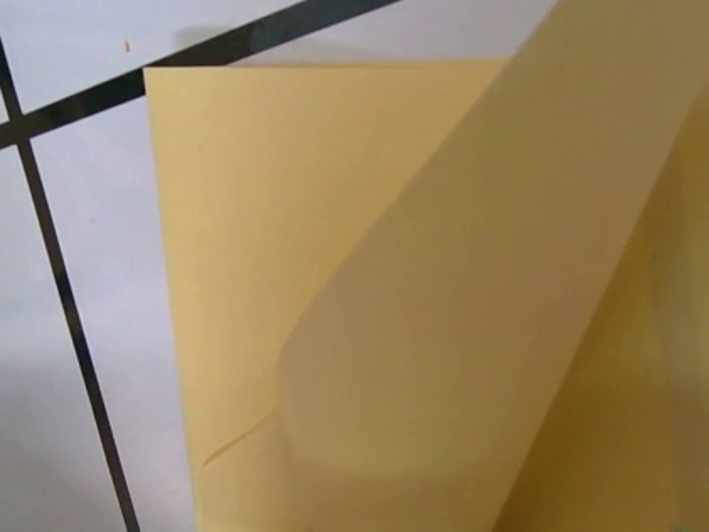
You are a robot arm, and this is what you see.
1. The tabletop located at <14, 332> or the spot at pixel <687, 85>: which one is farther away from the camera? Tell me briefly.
It would be the tabletop located at <14, 332>.
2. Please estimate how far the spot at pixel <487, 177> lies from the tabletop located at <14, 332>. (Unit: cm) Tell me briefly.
They're about 10.0 centimetres apart.
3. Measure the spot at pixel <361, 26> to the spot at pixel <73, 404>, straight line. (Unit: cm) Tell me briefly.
Straight line: 8.7 centimetres.
